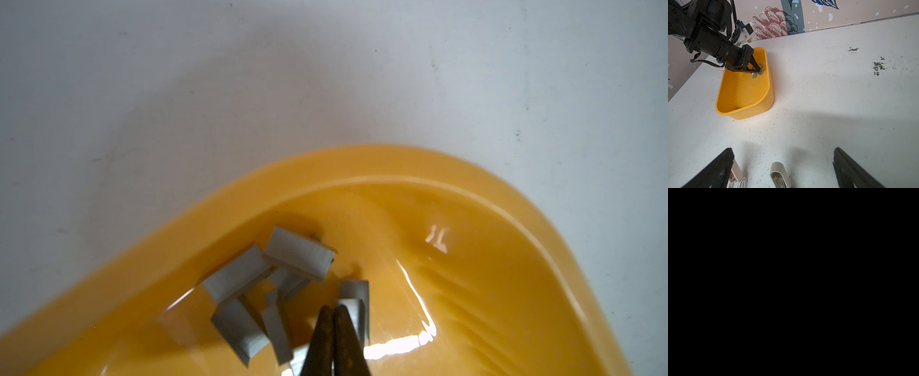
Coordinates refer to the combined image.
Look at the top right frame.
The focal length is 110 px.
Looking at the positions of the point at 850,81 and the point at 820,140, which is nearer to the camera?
the point at 820,140

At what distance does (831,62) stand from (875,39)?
15.7 cm

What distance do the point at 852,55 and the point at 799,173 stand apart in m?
0.342

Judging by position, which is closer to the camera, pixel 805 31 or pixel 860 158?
pixel 860 158

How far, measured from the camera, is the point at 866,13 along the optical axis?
434 mm

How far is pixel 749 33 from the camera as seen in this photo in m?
0.325

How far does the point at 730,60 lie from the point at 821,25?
421mm

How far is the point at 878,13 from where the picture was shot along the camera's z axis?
42.8 cm

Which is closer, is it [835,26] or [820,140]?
[820,140]

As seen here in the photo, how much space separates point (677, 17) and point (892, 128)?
0.448 metres

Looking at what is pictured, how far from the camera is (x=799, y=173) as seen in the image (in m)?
0.214

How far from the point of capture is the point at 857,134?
232 millimetres

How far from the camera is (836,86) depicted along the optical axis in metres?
0.301

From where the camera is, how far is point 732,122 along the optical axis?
12.22 inches

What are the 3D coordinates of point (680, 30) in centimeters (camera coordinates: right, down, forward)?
(-21.5, -11.3, 17.7)

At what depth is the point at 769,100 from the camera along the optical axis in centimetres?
27.7

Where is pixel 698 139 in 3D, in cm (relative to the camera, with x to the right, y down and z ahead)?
(-29.4, 13.4, 30.1)
